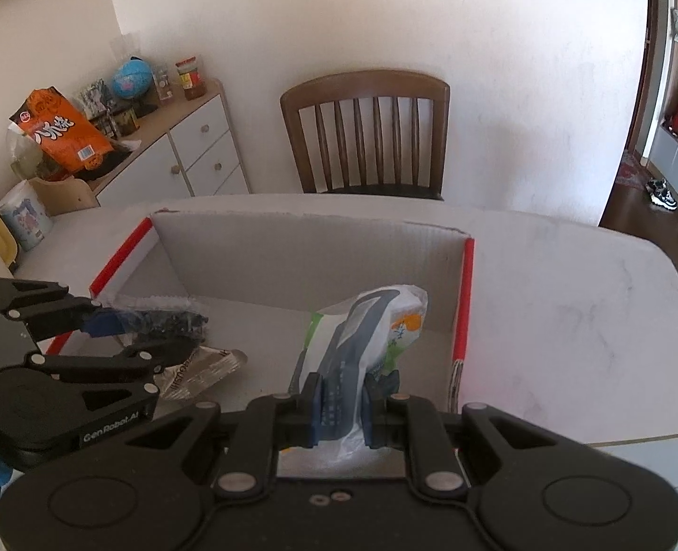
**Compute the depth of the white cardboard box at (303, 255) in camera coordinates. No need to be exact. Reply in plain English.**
The image puts the white cardboard box at (303, 255) at a depth of 27 cm.

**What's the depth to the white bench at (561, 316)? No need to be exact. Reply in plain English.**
The camera sees the white bench at (561, 316) at a depth of 28 cm.

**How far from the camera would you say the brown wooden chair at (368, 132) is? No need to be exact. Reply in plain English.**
From the lens, the brown wooden chair at (368, 132) is about 96 cm away.

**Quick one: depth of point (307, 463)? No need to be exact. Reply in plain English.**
Point (307, 463) sits 12 cm from the camera.

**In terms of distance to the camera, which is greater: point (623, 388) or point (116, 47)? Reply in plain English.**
Of point (623, 388) and point (116, 47), the camera is farther from point (116, 47).

